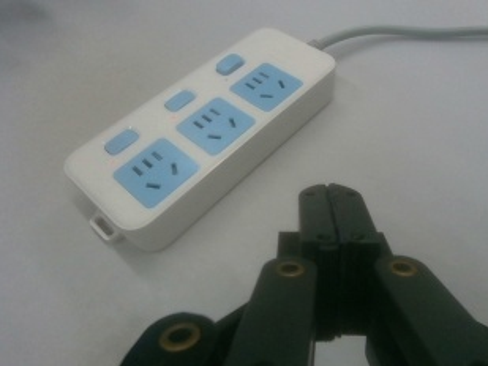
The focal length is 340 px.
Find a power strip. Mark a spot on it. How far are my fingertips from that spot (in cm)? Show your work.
Where the fingertips would meet: pixel (323, 209), depth ≈ 11.2 cm
Power strip: pixel (199, 134), depth ≈ 19.2 cm
Forward = object depth − fingertip depth = 19.2 − 11.2 = 8.0 cm
Right of the fingertips ≈ -6.3 cm
Down from the fingertips ≈ -3.7 cm
Distance = √(forward² + right² + down²) = √(8.0² + (-6.3)² + (-3.7)²) = 10.8 cm
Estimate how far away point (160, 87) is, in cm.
25.9
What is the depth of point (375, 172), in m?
0.213
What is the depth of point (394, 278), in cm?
7.0
